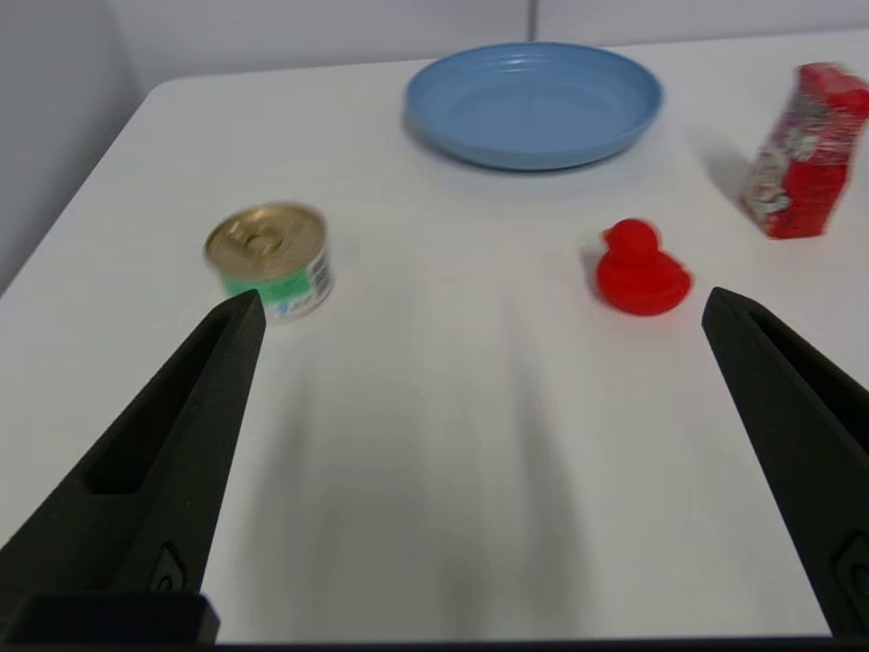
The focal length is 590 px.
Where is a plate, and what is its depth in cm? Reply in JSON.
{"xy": [517, 105], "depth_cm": 48.6}
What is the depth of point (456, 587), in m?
0.216
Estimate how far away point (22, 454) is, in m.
0.271
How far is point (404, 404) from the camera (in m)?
0.278
